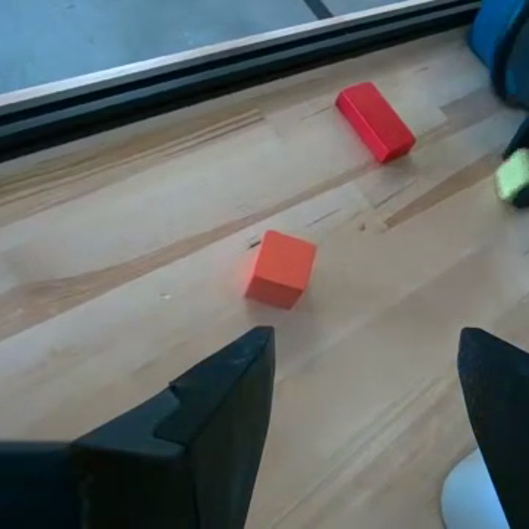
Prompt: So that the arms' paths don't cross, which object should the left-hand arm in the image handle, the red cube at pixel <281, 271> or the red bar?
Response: The red cube

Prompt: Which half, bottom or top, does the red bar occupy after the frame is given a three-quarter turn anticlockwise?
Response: Bottom

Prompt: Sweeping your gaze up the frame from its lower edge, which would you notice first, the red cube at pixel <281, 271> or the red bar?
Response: The red cube

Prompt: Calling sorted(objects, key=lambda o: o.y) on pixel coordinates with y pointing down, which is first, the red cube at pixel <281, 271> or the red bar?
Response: The red bar

